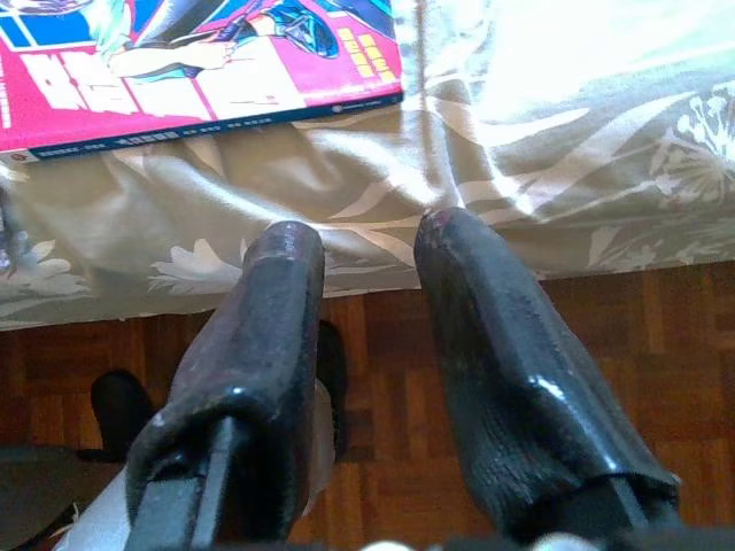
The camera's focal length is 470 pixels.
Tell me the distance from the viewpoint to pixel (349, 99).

25.0 centimetres

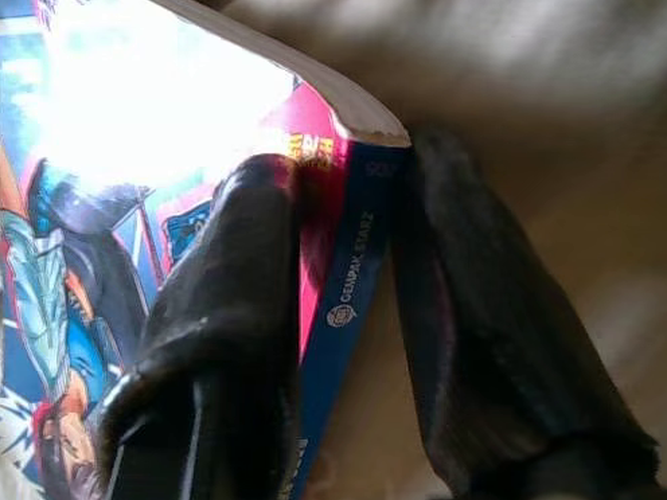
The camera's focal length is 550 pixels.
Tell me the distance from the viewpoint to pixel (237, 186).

8.2 centimetres

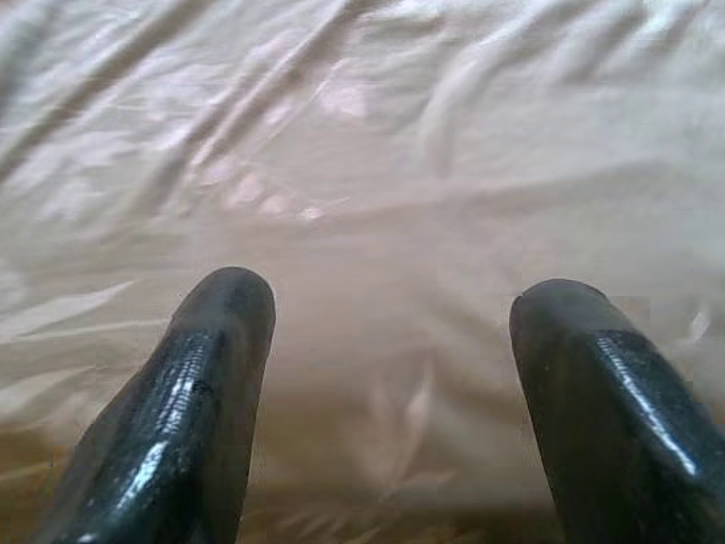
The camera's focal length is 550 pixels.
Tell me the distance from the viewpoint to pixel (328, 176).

31.0 centimetres

